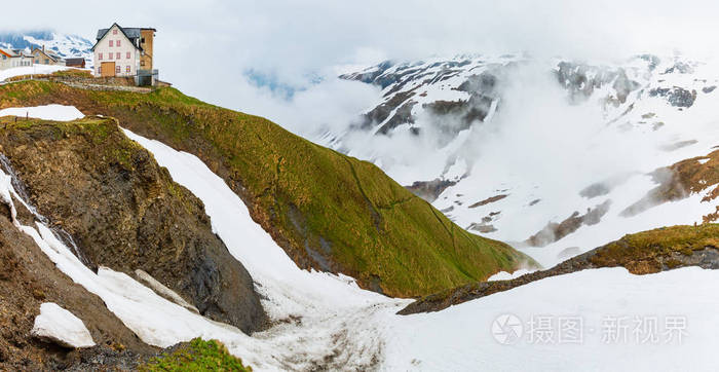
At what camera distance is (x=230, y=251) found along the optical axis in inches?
1618

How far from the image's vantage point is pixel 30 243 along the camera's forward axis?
18.4 metres

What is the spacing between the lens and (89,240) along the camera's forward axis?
83.2ft

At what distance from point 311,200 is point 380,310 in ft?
80.5

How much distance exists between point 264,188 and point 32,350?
144 ft

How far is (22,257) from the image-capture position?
16156 millimetres

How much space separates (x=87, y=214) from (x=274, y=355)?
42.4 ft

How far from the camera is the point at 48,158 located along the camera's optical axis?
25.7 meters

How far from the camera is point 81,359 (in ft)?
46.6

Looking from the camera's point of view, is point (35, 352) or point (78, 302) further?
point (78, 302)

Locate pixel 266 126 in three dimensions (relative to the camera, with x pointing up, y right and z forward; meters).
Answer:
(8.30, -13.07, 66.31)

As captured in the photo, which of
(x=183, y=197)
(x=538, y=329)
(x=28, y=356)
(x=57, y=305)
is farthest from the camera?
(x=183, y=197)

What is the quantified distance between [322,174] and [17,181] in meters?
45.7

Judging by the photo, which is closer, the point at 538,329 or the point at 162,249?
the point at 538,329

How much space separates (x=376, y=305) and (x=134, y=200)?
24652 millimetres

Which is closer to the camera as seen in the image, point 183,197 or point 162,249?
point 162,249

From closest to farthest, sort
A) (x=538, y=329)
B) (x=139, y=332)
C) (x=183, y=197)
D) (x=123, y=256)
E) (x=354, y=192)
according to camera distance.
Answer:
1. (x=139, y=332)
2. (x=538, y=329)
3. (x=123, y=256)
4. (x=183, y=197)
5. (x=354, y=192)

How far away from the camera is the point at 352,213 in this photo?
6594 cm

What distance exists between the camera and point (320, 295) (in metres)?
45.2

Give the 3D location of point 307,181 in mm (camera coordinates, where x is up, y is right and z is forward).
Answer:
(624, -6997, 63625)

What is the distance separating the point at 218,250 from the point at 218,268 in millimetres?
2685

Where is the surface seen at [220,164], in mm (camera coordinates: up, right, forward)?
(2453, -16211, 54938)

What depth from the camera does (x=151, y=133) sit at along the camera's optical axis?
51.7 metres
